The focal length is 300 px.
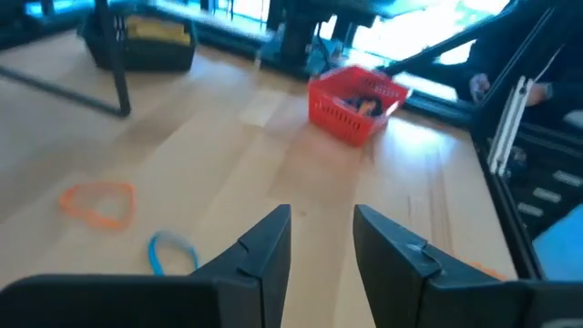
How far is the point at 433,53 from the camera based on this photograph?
1.577 feet

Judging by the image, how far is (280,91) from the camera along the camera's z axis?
0.496m

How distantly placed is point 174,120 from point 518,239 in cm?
44.7

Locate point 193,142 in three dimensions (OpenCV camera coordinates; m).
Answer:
(-0.123, -0.030, 0.359)

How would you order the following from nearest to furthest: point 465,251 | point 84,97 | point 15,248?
point 15,248 < point 465,251 < point 84,97

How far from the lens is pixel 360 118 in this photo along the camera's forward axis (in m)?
0.382

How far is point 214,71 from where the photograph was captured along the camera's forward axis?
500mm

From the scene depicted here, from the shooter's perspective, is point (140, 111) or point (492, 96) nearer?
point (140, 111)

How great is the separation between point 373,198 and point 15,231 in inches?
13.46

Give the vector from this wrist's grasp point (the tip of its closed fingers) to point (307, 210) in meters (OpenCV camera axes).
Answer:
(0.004, 0.028, 0.207)

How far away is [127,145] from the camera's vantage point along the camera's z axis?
0.333m

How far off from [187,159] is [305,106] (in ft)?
0.718

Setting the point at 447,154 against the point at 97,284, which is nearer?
the point at 97,284

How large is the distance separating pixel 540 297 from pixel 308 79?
526 mm

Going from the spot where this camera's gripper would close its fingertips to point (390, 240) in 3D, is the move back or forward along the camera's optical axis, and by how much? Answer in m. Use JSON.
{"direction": "back", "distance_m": 0.034}

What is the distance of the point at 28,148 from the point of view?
11.82 inches

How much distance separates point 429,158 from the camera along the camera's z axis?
0.442 m

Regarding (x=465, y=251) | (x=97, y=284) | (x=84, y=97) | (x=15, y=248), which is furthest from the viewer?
(x=84, y=97)

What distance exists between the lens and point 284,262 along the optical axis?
8.5 cm

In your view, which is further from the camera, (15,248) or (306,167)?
(306,167)

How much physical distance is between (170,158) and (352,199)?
21.3cm

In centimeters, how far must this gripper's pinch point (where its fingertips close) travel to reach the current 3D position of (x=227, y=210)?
20.3

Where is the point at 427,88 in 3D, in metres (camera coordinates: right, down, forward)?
(0.263, -0.154, 0.579)

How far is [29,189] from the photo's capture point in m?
0.266

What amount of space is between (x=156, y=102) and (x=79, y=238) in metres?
0.218

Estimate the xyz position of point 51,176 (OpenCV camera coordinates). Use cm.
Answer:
(-23.5, 0.9, 28.2)

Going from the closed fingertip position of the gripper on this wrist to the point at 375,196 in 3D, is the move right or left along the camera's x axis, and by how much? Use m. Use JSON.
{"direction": "right", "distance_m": 0.088}
